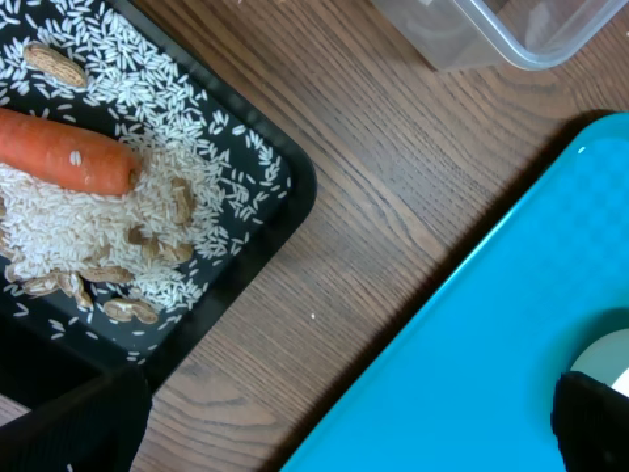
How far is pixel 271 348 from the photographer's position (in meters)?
0.27

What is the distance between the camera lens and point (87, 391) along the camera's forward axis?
8.0 cm

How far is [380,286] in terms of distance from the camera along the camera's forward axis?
27.2 centimetres

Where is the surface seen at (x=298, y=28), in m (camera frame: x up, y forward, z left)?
(0.114, 0.234, 0.009)

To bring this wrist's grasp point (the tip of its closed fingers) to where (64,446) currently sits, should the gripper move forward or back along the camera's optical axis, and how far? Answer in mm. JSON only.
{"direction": "back", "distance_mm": 23}

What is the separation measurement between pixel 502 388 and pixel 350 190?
184 mm

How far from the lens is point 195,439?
0.28 metres

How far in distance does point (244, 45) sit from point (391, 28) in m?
0.08

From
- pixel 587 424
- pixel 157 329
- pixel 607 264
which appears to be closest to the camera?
pixel 587 424

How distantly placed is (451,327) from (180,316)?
17.4 centimetres

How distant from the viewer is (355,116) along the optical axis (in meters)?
0.25

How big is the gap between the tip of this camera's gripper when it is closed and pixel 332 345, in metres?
0.19

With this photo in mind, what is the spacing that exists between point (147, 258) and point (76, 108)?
8.5 cm

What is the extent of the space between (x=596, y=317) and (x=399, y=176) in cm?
18.5

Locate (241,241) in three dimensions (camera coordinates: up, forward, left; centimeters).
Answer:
(-0.3, 25.4, 4.2)

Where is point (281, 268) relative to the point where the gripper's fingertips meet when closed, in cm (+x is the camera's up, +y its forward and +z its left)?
(1.4, 16.8, 2.8)

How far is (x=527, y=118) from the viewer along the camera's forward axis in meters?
0.26

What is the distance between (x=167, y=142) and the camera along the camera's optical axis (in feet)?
0.77

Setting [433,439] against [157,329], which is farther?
[433,439]

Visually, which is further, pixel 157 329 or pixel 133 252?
pixel 157 329

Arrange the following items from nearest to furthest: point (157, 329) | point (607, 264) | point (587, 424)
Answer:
point (587, 424)
point (157, 329)
point (607, 264)

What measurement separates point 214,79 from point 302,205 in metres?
0.08

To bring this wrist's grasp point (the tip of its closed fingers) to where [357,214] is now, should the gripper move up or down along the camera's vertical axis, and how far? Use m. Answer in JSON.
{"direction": "up", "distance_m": 0.047}

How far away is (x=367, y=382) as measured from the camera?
28.0cm

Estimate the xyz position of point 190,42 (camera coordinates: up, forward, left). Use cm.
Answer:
(10.2, 23.1, 6.5)

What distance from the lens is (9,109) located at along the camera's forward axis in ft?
0.74

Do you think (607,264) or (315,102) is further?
(607,264)
